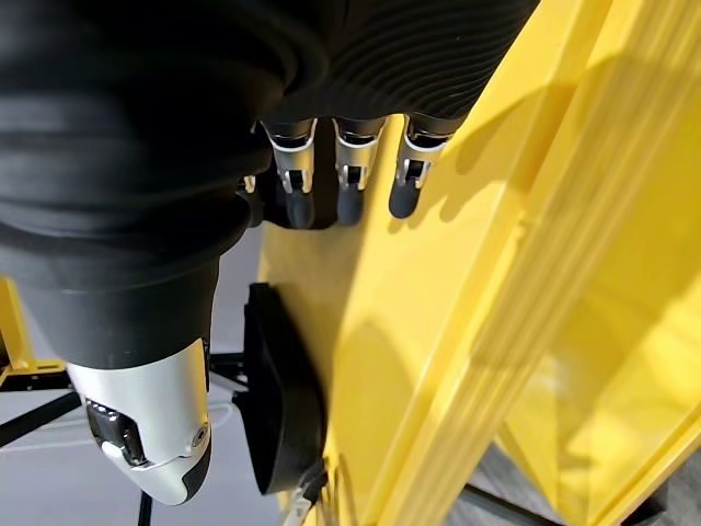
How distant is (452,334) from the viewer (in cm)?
15.0

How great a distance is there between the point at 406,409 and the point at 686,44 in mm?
171

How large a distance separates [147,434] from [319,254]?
0.830 feet

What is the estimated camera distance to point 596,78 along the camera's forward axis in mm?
100

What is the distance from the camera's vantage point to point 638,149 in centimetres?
11.2

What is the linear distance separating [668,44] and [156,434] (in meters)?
0.172

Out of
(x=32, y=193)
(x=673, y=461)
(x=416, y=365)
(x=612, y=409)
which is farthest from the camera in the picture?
(x=612, y=409)

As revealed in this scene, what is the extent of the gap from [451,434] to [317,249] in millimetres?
204

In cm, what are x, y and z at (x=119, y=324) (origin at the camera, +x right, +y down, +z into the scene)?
(-3.8, 0.8, 6.1)

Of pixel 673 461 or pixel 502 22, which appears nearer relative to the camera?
pixel 502 22

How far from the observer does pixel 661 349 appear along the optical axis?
0.374 m

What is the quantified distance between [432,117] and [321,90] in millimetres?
33

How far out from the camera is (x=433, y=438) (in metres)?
0.165

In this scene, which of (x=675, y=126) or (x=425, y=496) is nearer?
(x=675, y=126)

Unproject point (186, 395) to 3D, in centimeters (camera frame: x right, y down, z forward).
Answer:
(-3.4, 2.6, 7.9)

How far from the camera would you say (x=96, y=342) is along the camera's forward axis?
2.45 inches

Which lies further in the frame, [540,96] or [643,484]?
[643,484]

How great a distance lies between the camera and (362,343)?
241mm

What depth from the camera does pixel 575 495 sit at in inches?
18.26

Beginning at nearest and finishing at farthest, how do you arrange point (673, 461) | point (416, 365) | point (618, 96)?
point (618, 96) < point (416, 365) < point (673, 461)

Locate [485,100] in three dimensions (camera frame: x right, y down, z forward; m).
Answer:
(0.058, -0.069, 0.133)

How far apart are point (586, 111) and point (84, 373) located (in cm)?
14.5

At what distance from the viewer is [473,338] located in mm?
140
